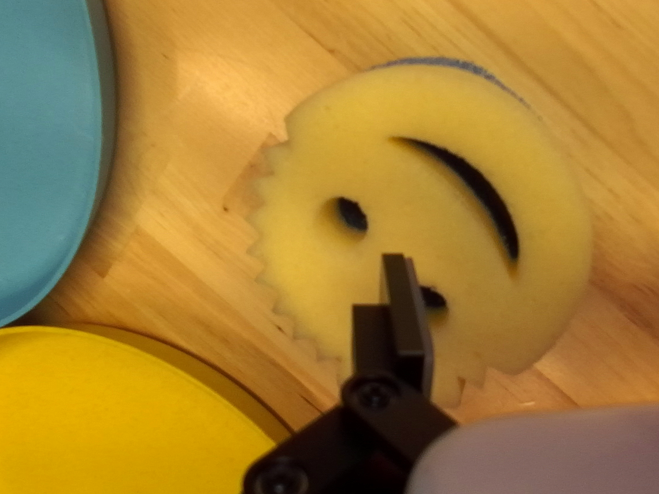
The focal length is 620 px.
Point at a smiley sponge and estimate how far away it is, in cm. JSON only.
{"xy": [419, 170], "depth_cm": 16.7}
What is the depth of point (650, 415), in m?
0.078
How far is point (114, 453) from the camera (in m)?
0.308
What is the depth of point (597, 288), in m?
0.205
